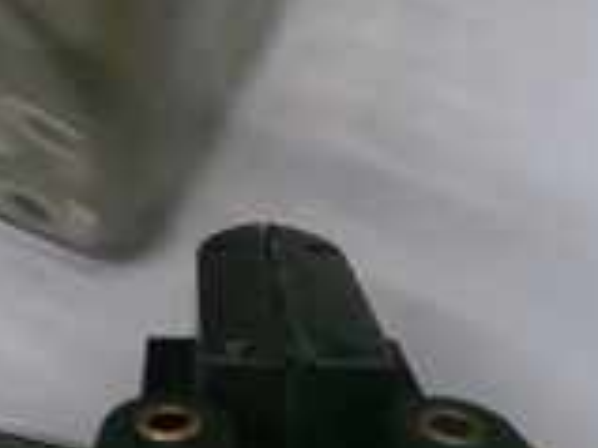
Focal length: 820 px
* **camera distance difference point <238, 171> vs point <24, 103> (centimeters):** 5
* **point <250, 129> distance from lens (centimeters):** 15
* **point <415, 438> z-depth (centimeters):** 7
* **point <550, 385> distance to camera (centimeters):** 14
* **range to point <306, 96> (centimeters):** 16
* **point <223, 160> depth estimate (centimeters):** 15
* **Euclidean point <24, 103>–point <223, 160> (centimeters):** 5
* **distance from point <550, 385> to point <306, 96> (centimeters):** 7
